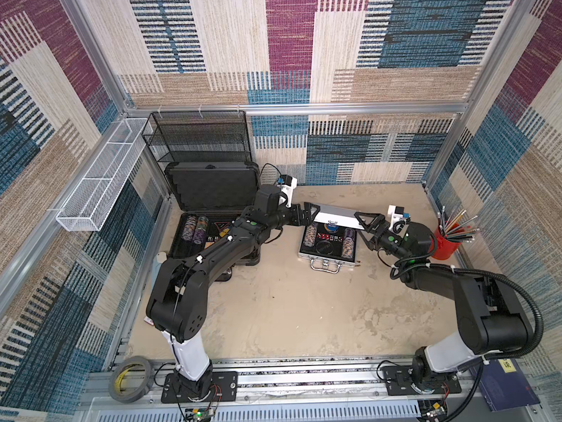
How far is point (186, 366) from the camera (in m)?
0.592
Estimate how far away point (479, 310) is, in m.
0.473
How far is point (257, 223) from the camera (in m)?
0.680
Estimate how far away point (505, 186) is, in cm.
82.7
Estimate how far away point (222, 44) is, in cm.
80.1
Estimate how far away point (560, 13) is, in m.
0.651
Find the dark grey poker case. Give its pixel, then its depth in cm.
(205, 197), 102.3 cm
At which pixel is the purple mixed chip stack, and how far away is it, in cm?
(199, 235), 102.1 cm
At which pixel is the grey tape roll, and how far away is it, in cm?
(144, 362), 77.1 cm
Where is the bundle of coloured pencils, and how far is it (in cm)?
(454, 229), 95.9 cm
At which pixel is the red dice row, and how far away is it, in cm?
(320, 235), 104.1 cm
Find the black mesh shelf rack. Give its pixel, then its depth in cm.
(183, 136), 105.5 cm
